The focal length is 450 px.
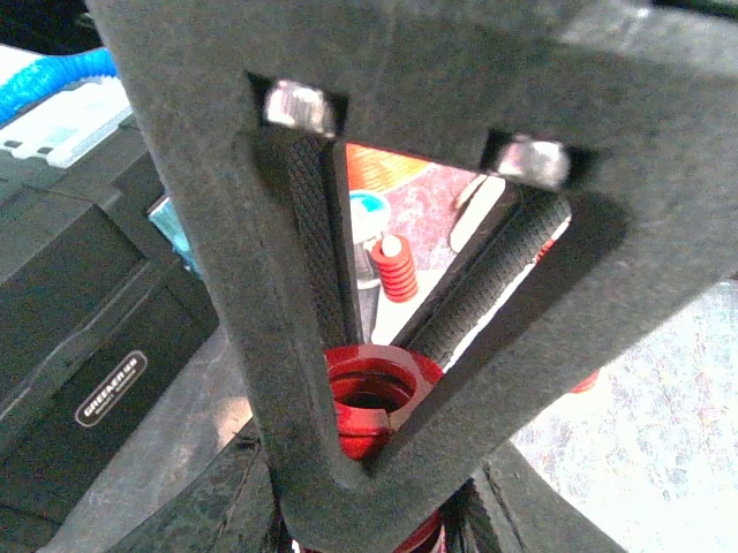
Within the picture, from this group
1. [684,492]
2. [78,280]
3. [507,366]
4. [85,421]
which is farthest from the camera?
[85,421]

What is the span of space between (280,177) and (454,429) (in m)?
0.040

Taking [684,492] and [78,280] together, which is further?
[78,280]

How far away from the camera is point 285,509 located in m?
0.076

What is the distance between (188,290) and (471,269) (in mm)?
338

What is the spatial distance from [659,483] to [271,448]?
0.937ft

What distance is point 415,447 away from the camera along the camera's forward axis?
6.4 cm

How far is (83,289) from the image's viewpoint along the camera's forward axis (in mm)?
299

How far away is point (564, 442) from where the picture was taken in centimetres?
29.2

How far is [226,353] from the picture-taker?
0.411m

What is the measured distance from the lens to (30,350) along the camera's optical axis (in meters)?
0.278

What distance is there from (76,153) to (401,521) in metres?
0.361

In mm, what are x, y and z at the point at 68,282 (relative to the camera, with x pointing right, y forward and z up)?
(-200, 289, -1)

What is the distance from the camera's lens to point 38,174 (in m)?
0.317

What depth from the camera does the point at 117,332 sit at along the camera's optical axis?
1.083 ft

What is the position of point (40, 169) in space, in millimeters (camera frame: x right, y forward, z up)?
(-241, 320, 80)

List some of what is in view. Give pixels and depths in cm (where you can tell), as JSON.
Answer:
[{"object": "small red spring", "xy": [396, 267]}, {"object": "plate", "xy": [406, 317]}, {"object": "large red spring", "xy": [370, 398], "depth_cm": 9.8}]

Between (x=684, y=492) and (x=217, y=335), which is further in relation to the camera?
(x=217, y=335)
